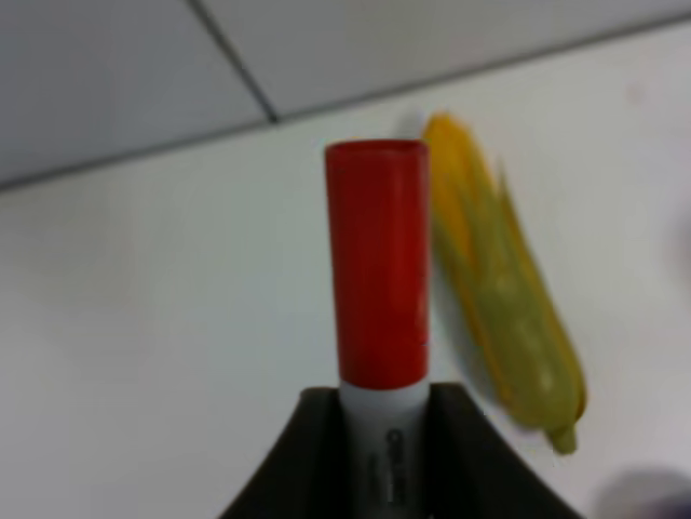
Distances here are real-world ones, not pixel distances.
<question>Measure the straight-line distance from the point at (479, 304) to the point at (463, 145).</question>
<answer>8.4 cm</answer>
<question>What's the camera depth reading for the point at (203, 183)?</question>
<answer>39.4 cm</answer>
<question>What depth would a depth sensor at the camera report for the point at (463, 145)?</question>
<answer>34.5 cm</answer>
<question>Straight-line distance, the point at (217, 401) to the point at (203, 183)?</question>
<answer>12.9 cm</answer>
<question>Taking 80 cm as the threshold, is the point at (217, 401) beyond it from the camera? Return a boolean.</question>
<answer>false</answer>
<question>How far is the point at (552, 455) from me, looking through this camera?</question>
<answer>36.7 cm</answer>
